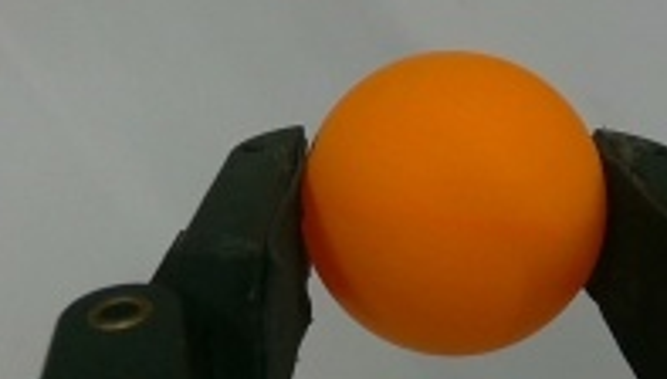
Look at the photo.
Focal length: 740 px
If I'm looking through this camera, how far away is the orange ball at pixel (x=452, y=201) (m)? Answer: Around 0.075 metres.
Work out how far pixel (x=617, y=282) is from the camera's viewpoint. Use m. Answer: Around 0.085 metres.
What's the camera's distance to pixel (x=621, y=204) (m)? Answer: Around 0.084 metres.
